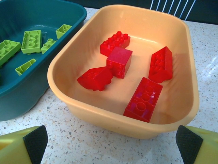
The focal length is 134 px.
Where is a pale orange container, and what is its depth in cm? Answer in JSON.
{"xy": [102, 113], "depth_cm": 12.0}
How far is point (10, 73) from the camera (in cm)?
21.9
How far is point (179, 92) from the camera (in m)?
0.173
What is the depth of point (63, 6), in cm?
25.2
